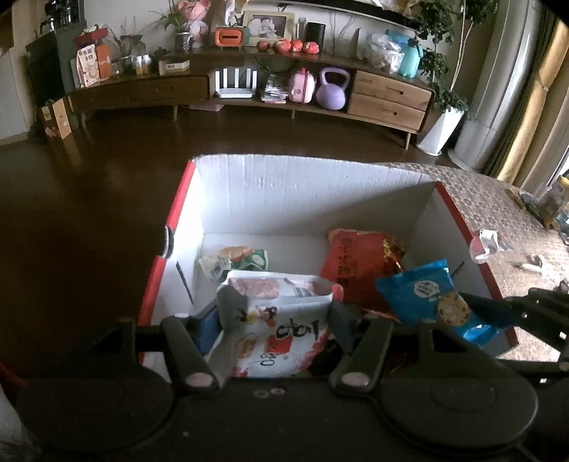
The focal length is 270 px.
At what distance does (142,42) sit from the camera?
4.381 feet

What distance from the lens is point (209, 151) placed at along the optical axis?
1.344 meters

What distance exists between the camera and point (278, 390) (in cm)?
5.6

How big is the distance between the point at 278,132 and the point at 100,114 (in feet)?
5.149

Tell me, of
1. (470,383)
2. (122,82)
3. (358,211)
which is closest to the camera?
(470,383)

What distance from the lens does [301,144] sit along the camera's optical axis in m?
1.440

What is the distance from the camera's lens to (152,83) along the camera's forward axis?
52.30 inches

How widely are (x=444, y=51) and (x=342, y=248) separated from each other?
6.041ft

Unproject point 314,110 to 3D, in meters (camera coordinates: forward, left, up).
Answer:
(1.460, -0.213, 0.801)

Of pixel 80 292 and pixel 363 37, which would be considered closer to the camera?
pixel 80 292

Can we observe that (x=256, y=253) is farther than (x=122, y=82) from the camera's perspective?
No

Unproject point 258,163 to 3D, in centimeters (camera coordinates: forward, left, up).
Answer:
(25.6, 2.1, 7.9)

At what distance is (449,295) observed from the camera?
0.154 metres

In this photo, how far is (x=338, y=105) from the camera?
1408 millimetres

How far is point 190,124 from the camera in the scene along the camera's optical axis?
1.535 meters

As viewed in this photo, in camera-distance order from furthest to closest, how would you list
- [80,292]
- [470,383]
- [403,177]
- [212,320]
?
[80,292] > [403,177] > [212,320] > [470,383]

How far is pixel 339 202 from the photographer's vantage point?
0.964ft

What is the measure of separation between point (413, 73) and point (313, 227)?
1.618m

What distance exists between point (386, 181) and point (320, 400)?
0.884 ft

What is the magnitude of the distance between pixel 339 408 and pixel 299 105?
1648mm

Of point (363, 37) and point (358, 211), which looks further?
point (363, 37)

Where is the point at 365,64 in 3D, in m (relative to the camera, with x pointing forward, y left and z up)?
(1.302, -0.532, 1.093)

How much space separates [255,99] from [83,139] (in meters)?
1.286
